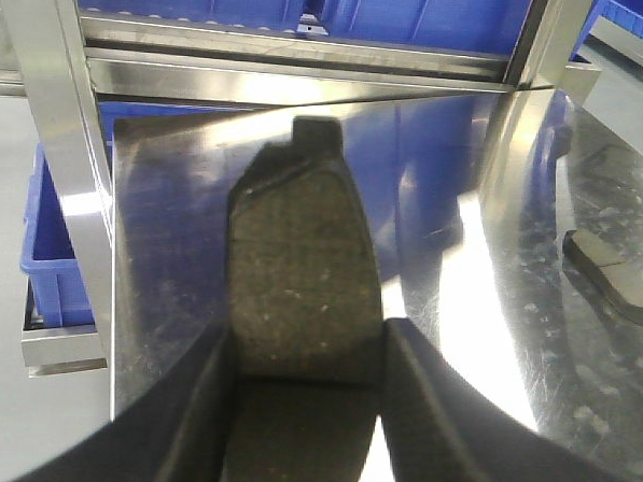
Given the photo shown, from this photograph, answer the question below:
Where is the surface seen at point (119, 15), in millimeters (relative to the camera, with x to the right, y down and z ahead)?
(-230, -256, 594)

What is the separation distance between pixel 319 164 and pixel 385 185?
0.46 metres

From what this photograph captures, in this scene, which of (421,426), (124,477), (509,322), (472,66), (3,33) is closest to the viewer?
(124,477)

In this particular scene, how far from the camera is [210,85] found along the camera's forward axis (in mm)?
616

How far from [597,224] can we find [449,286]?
7.76 inches

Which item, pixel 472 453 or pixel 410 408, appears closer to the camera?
pixel 472 453

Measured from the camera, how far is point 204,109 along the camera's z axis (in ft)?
2.10

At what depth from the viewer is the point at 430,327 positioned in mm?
422

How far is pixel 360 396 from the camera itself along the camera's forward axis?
0.388 feet

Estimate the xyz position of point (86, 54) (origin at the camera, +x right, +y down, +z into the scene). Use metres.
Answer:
(-0.249, -0.199, 0.557)

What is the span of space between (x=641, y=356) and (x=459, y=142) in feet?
1.01

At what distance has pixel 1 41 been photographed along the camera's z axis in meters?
0.54

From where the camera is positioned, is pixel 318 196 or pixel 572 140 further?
pixel 572 140

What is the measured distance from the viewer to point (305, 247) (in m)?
0.11

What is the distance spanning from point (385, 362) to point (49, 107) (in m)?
0.57

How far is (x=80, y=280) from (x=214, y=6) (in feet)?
1.59

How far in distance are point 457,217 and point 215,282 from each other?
0.24 meters

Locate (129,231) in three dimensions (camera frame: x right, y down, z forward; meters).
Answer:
(-0.171, -0.008, 0.472)

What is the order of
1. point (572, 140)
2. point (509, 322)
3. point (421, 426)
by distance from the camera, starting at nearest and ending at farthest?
point (421, 426) < point (509, 322) < point (572, 140)

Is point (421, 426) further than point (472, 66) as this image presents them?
No

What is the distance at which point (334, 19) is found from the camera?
2.339 ft

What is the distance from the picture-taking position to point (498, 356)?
40.9 centimetres

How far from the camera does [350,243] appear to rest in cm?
10.9
